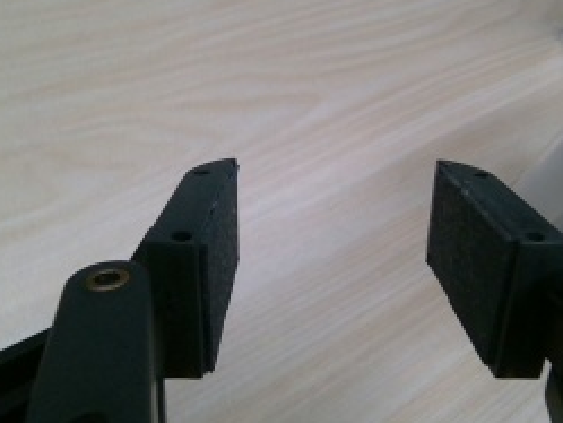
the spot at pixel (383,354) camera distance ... 0.170 m
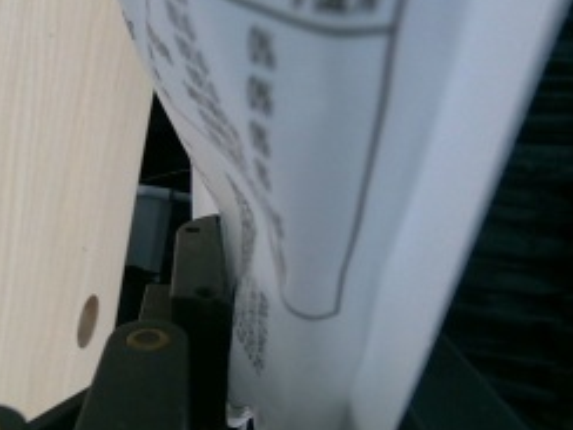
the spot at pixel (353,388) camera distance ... 0.063 m
